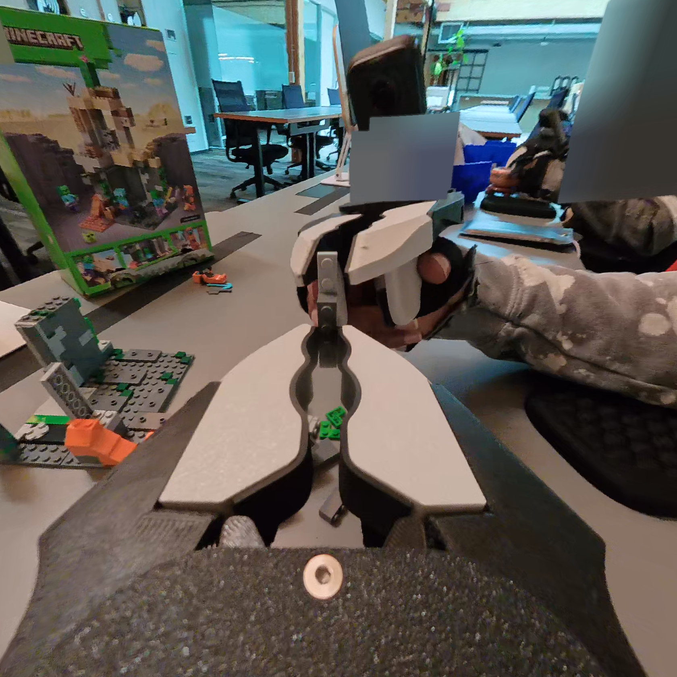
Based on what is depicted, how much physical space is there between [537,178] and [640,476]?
0.865 m

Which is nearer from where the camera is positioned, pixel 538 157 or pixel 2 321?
pixel 2 321

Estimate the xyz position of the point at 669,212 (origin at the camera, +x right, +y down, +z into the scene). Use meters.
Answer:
(0.672, -0.253, 0.696)

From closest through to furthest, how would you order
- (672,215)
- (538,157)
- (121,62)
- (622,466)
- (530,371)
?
1. (622,466)
2. (530,371)
3. (121,62)
4. (672,215)
5. (538,157)

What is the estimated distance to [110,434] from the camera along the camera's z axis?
0.722ft

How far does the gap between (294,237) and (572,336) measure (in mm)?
494

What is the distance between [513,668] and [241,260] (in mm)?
545

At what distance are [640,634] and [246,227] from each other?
0.720m

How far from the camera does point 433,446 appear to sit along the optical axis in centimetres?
7.5

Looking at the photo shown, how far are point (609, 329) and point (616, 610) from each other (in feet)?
0.617

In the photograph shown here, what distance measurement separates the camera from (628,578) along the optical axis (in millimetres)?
186

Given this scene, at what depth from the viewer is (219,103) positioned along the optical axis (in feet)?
10.307

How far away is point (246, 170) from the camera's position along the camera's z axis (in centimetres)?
469.5

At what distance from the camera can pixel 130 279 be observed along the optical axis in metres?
0.439

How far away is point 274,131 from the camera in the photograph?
398.0 cm

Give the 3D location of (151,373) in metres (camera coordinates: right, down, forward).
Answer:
(-0.176, 0.034, 0.297)

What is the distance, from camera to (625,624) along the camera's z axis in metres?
0.169

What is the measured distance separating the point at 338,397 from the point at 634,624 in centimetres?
22.0

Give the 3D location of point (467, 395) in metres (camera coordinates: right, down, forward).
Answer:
(0.118, 0.054, 0.301)

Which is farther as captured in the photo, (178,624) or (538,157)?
(538,157)

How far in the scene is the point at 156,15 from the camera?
14.911ft

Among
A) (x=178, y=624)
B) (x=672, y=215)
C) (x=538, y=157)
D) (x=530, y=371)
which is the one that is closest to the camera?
(x=178, y=624)

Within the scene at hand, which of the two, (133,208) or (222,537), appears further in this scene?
(133,208)
